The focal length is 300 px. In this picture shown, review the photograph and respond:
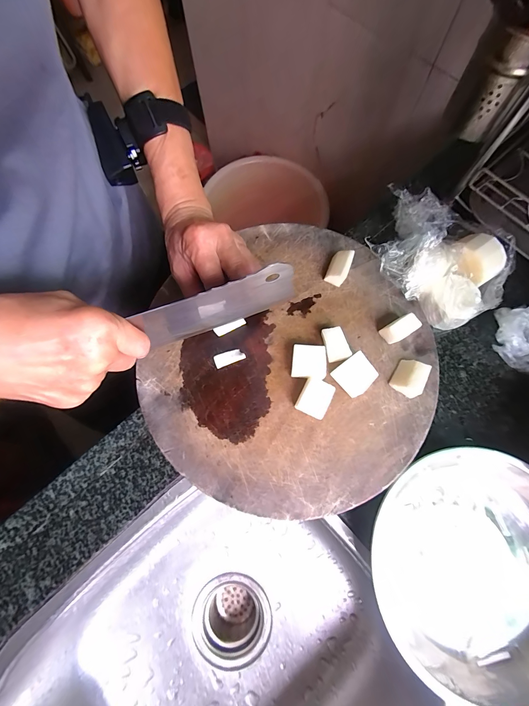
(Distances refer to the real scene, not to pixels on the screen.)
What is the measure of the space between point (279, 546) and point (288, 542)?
14 millimetres

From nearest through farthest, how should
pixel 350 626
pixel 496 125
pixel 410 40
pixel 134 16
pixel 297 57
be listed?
1. pixel 134 16
2. pixel 496 125
3. pixel 350 626
4. pixel 410 40
5. pixel 297 57

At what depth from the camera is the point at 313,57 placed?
68.9 centimetres

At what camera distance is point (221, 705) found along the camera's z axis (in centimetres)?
39.2

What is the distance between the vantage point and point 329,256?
0.348 m

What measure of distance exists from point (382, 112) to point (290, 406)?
28.31 inches

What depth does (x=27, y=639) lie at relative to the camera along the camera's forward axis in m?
0.286

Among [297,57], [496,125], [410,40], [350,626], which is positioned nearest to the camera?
[496,125]

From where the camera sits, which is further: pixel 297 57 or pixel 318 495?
pixel 297 57

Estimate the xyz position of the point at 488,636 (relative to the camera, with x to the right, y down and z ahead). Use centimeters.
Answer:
(20.8, 26.3, 28.0)

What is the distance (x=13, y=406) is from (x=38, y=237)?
1.178 metres

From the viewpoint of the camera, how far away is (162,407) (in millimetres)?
299

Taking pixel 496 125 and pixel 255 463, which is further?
pixel 496 125

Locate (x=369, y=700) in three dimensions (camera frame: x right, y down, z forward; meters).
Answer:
(0.126, 0.419, 0.363)

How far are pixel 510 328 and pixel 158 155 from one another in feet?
1.353

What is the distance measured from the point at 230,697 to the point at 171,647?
0.318 ft

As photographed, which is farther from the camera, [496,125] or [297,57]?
[297,57]

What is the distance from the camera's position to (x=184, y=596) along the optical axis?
430 mm

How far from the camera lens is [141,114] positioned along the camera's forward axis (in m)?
0.285

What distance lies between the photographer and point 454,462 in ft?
1.004

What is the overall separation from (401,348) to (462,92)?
0.914 ft

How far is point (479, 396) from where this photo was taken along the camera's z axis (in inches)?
13.68

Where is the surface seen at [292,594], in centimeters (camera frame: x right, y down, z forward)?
(4.0, 34.1, 42.7)
